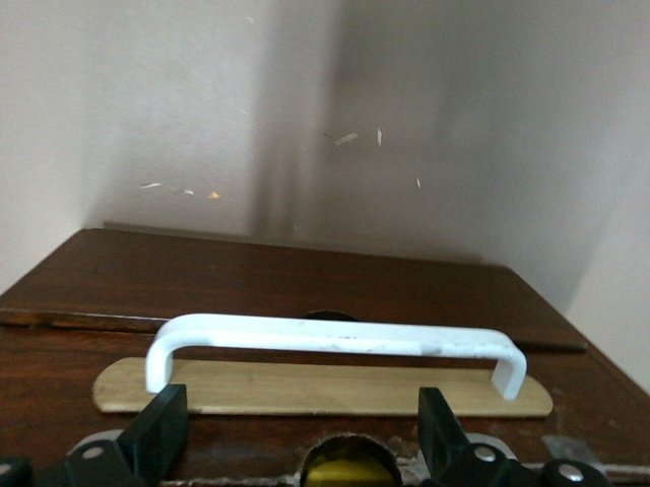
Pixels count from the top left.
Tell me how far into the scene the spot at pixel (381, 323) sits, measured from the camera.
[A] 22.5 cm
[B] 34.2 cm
A
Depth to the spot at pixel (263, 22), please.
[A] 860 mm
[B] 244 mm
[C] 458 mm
B
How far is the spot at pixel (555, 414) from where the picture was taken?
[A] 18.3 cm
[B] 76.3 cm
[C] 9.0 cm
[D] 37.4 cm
A
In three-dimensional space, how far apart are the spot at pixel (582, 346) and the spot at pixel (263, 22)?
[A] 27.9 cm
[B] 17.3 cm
A
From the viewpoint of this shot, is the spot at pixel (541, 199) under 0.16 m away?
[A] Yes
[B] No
B
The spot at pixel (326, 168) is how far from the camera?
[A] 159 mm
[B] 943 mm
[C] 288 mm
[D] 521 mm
C
